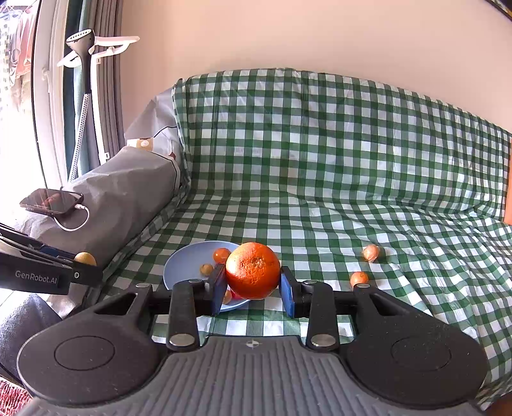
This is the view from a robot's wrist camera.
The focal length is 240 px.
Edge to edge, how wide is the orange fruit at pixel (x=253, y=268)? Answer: 3.1 cm
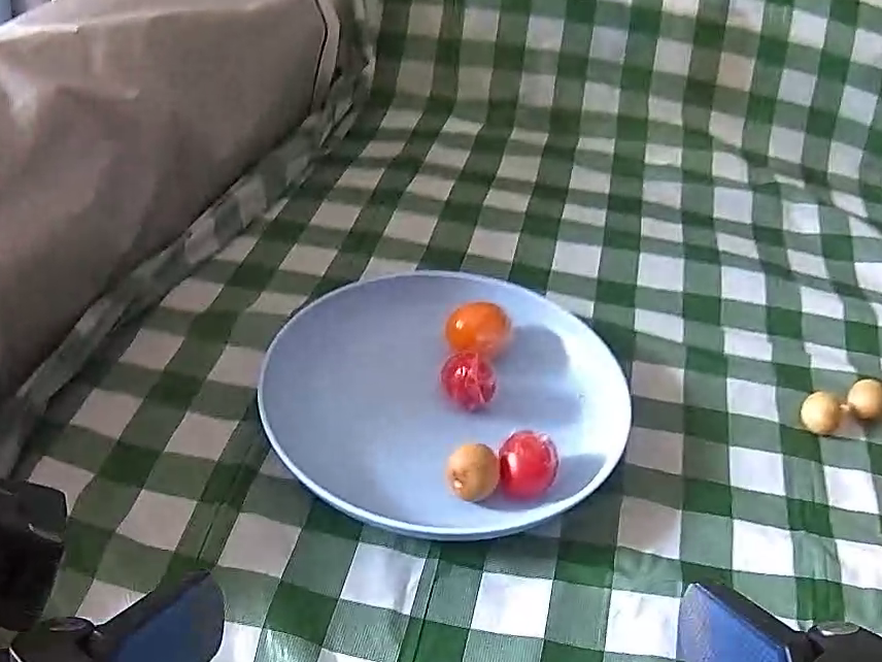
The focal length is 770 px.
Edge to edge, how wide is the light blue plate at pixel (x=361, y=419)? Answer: 19.7 cm
